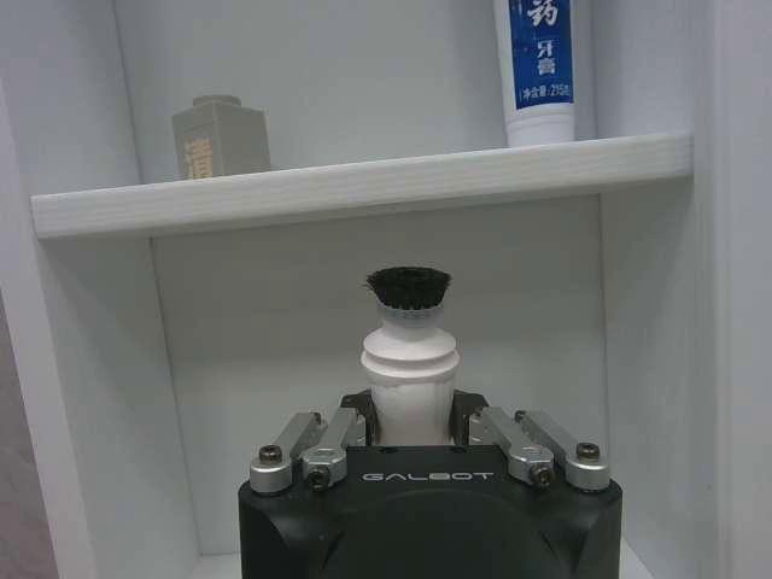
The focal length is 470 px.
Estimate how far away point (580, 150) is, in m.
0.184
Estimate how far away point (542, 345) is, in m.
0.286
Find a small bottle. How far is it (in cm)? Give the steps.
Position in the image: (532, 27)
Edges: (502, 73), (572, 71)
Apparent span = sqrt((572 - 502)^2 + (73 - 71)^2) = 70 px
Physical span: about 3.3 cm
Depth = focal length * physical span / apparent span = 470 * 3.3 / 70 = 22.2 cm
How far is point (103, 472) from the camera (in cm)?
21.0
